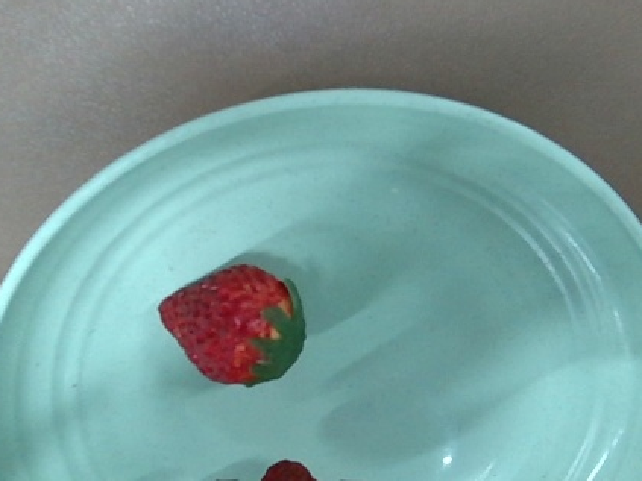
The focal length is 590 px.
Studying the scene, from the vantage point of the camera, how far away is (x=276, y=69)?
156mm

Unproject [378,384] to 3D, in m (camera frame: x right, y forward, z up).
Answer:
(0.018, 0.179, -0.045)

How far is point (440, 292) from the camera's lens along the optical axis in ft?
0.564

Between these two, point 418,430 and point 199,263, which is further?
point 418,430

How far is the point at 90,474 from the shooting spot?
0.567 ft

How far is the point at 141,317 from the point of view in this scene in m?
0.165

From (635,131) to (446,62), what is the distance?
0.058 m

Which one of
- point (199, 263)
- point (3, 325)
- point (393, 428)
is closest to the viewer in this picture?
point (3, 325)

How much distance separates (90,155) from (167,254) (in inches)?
1.28

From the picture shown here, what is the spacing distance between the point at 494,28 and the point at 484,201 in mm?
44

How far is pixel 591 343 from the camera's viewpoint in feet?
0.570

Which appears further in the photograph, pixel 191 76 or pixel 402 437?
pixel 402 437

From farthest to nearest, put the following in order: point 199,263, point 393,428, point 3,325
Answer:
1. point 393,428
2. point 199,263
3. point 3,325

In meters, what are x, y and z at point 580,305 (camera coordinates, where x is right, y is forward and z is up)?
(0.076, 0.170, -0.019)

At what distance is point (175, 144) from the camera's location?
0.137 m

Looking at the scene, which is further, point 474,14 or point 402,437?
point 402,437

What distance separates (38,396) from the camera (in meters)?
0.158

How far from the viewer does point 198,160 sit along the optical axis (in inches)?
5.79

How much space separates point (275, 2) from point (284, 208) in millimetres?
51

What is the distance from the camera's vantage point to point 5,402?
0.149 metres

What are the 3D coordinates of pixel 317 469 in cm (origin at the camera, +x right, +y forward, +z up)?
(-0.1, 18.6, -7.5)

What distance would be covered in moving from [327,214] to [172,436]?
84 millimetres

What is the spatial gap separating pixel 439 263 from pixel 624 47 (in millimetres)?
75
